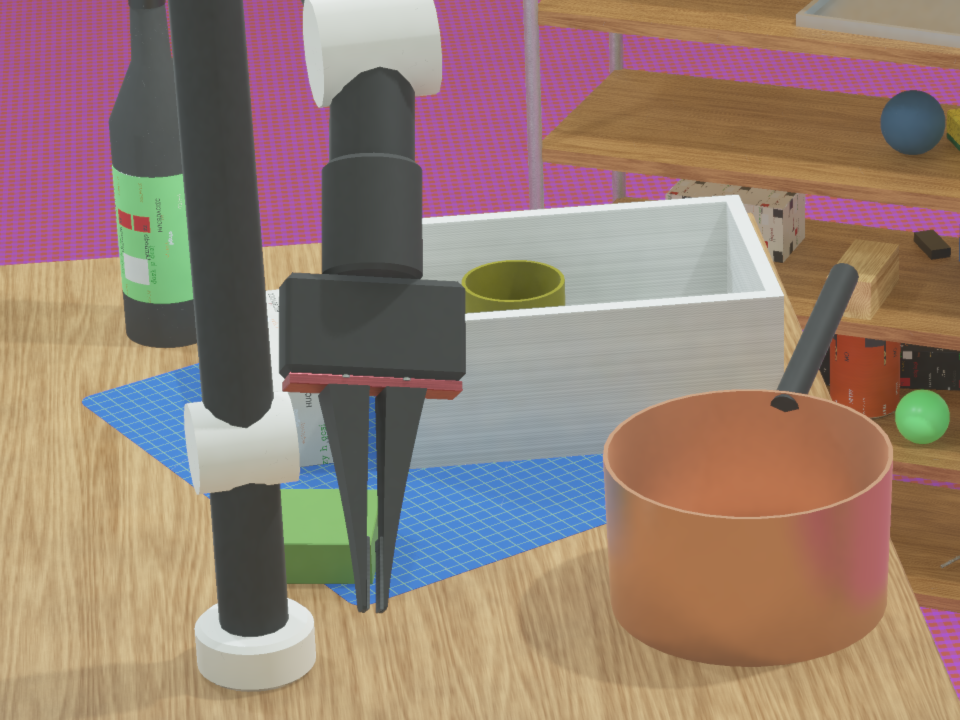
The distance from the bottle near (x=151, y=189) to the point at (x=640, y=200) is 1.24 m.
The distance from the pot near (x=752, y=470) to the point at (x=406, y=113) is 0.69 m.
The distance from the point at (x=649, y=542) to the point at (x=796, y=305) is 1.37 m.
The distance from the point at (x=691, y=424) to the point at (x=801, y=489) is 0.09 m.
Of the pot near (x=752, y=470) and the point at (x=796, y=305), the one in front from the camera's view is the pot near (x=752, y=470).
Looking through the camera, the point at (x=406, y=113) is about 2.07 m away.
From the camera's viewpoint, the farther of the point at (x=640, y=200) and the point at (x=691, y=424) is the point at (x=640, y=200).
